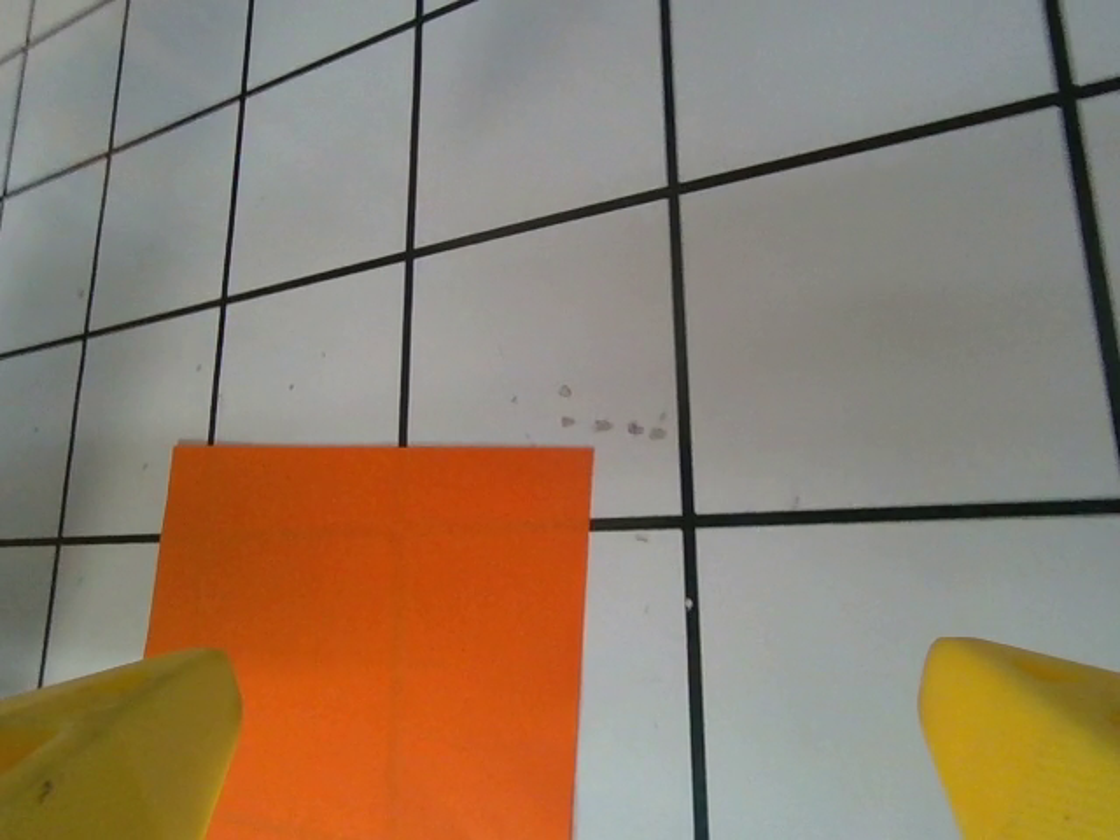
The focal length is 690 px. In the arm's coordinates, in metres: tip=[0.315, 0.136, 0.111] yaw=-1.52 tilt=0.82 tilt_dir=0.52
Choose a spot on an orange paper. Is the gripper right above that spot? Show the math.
Orange paper: at (391, 594)
Where the gripper would land: (741, 642)
Gap right in the picture: about -0.114 m
Gap up in the picture: about 0.015 m
Picture right, in the arm's axes = (cos(yaw), sin(yaw)) = (cos(-1.52), sin(-1.52)) = (0.051, -0.999)
Picture up, in the arm's axes = (-sin(yaw), cos(yaw)) = (0.999, 0.051)
Move = gap right * picture right + gap up * picture up = -0.114 * (0.051, -0.999) + 0.015 * (0.999, 0.051) = (0.009, 0.115) m
Goal = tip + move = (0.315, 0.136) + (0.009, 0.115) = (0.324, 0.251) m
Distance to move = sqrt(0.009^2 + 0.115^2) = 0.115 m
Lined up (within 0.02 m)? 0.115 >= 0.02, so no
